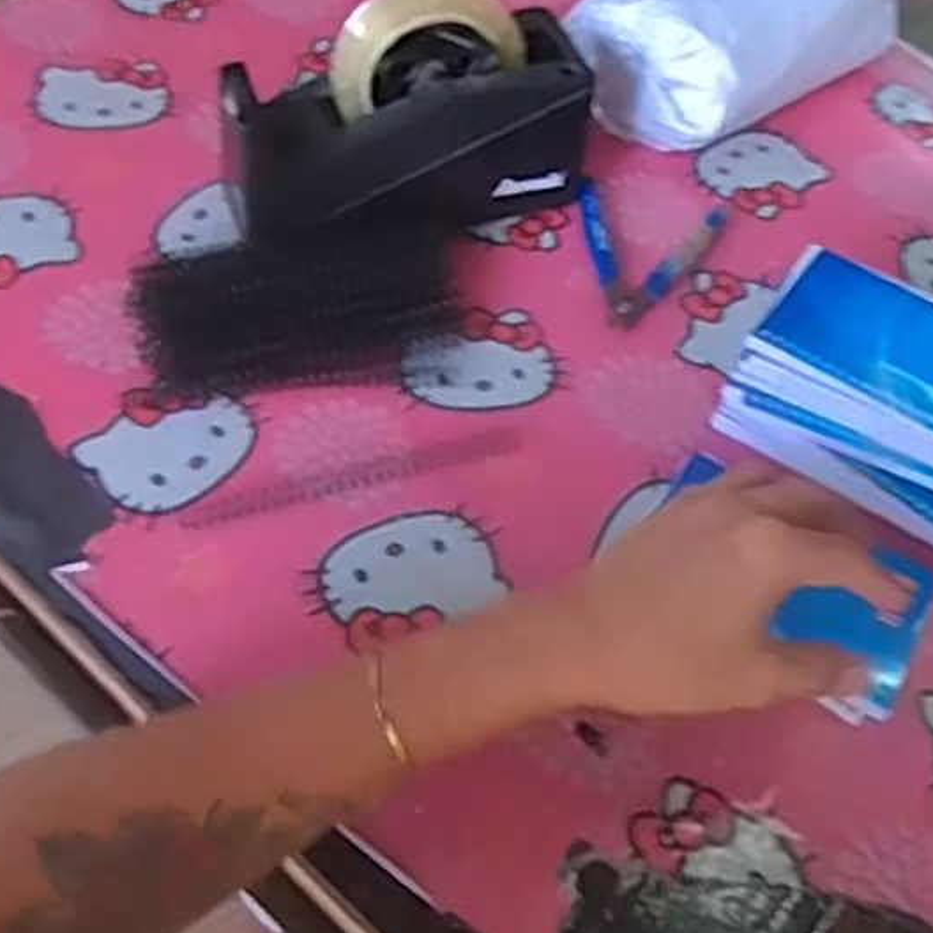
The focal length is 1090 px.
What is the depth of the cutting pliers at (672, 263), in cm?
62.6
